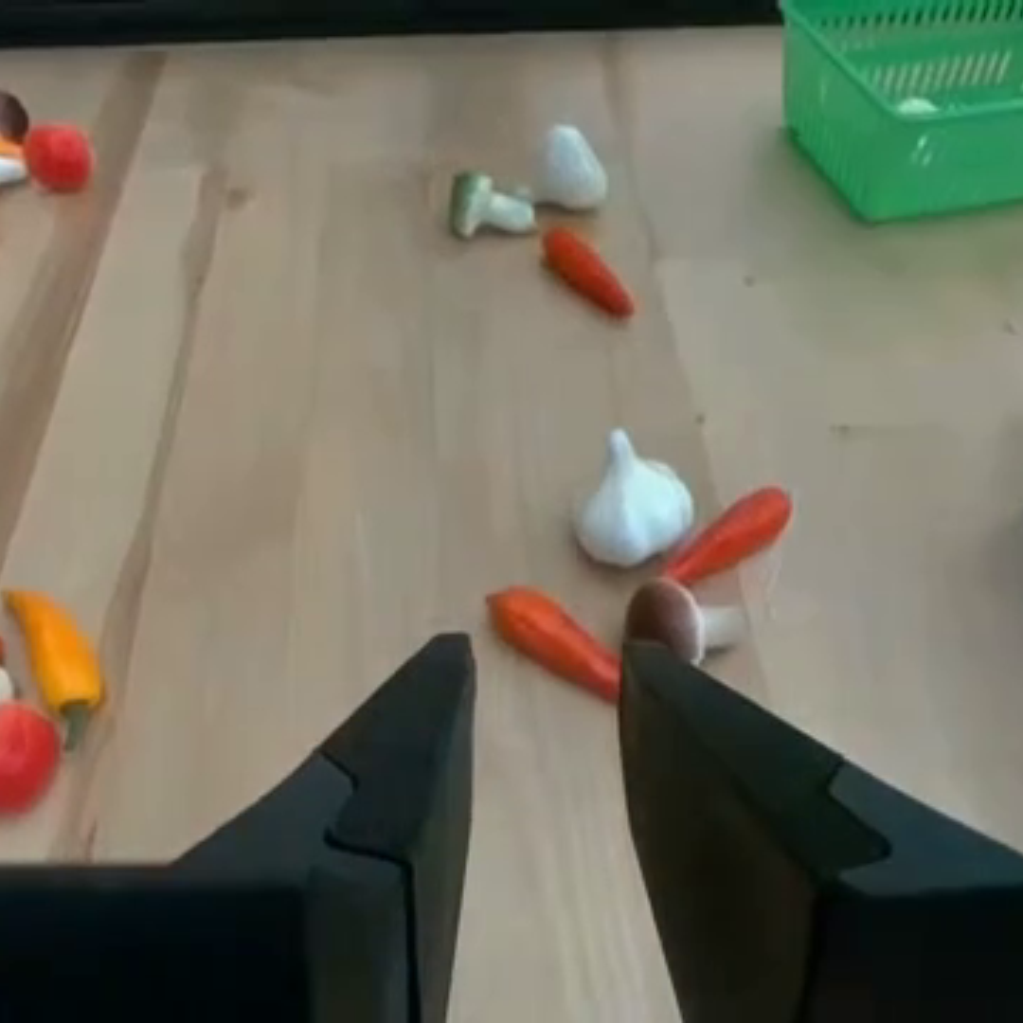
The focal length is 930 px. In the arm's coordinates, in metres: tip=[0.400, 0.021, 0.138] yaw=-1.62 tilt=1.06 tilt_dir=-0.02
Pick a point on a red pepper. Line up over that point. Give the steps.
Red pepper: at (726, 532)
Going straight down, the gripper lands at: (541, 982)
Offset right in the picture ~ 0.063 m
Offset up in the picture ~ 0.126 m
Picture right, in the arm's axes = (cos(yaw), sin(yaw)) = (cos(-1.62), sin(-1.62)) = (-0.049, -0.999)
Picture up, in the arm's axes = (-sin(yaw), cos(yaw)) = (0.999, -0.049)
Move = offset right * picture right + offset up * picture up = 0.063 * (-0.049, -0.999) + 0.126 * (0.999, -0.049) = (0.123, -0.069) m
Target = tip + move = (0.400, 0.021) + (0.123, -0.069) = (0.523, -0.048) m
Distance to move = sqrt(0.123**2 + (-0.069)**2) = 0.141 m
Lined up to begin with (within 0.02 m)? 0.141 >= 0.02, so no
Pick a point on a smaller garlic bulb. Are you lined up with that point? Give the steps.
Smaller garlic bulb: at (635, 504)
Going straight down, the gripper lands at: (541, 982)
Offset right in the picture ~ 0.034 m
Offset up in the picture ~ 0.126 m
Picture right, in the arm's axes = (cos(yaw), sin(yaw)) = (cos(-1.62), sin(-1.62)) = (-0.049, -0.999)
Picture up, in the arm's axes = (-sin(yaw), cos(yaw)) = (0.999, -0.049)
Move = offset right * picture right + offset up * picture up = 0.034 * (-0.049, -0.999) + 0.126 * (0.999, -0.049) = (0.124, -0.040) m
Target = tip + move = (0.400, 0.021) + (0.124, -0.040) = (0.524, -0.019) m
Distance to move = sqrt(0.124**2 + (-0.040)**2) = 0.130 m
Lined up (within 0.02 m)? 0.130 >= 0.02, so no
